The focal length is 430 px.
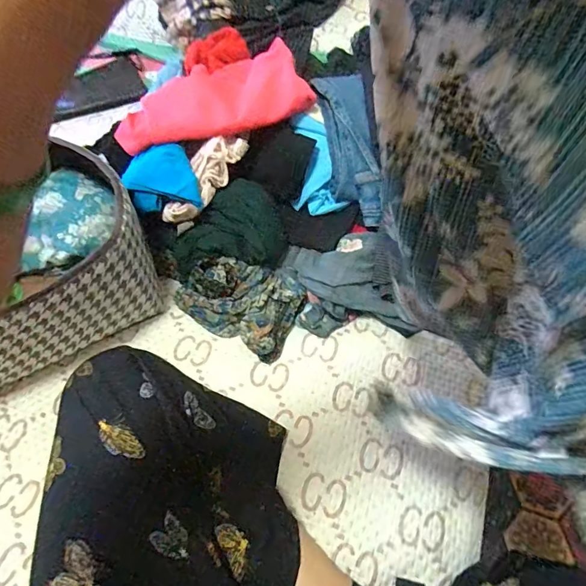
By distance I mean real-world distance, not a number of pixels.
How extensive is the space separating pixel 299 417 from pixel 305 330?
13.2 centimetres

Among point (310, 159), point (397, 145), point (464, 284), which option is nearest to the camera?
point (397, 145)

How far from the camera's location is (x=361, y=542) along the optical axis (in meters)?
0.510

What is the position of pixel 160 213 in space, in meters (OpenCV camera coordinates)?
(-0.207, -0.124, 0.676)

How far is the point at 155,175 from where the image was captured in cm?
65.2

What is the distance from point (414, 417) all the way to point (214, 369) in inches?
12.42

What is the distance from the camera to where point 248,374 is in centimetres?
61.5

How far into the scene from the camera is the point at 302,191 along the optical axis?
0.716 meters

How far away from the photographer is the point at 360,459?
554mm

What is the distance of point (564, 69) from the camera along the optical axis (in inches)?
6.37

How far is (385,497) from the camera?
0.528m

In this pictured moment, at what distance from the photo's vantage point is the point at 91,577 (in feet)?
1.272

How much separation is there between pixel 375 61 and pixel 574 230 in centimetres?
12.5

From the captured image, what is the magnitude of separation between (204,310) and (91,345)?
0.544ft

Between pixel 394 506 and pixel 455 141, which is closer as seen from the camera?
pixel 455 141

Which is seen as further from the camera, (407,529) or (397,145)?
(407,529)

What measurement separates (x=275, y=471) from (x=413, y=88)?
1.551ft

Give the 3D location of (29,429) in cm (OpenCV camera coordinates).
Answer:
(-35.5, 18.4, 58.3)

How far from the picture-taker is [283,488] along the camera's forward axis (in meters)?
0.537

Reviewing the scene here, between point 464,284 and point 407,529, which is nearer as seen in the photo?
point 464,284

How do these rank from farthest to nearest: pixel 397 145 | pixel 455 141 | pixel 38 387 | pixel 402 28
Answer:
pixel 38 387
pixel 397 145
pixel 455 141
pixel 402 28

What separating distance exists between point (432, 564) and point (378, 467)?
4.60 inches

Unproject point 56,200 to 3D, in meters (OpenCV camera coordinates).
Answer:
(-0.366, -0.143, 0.670)
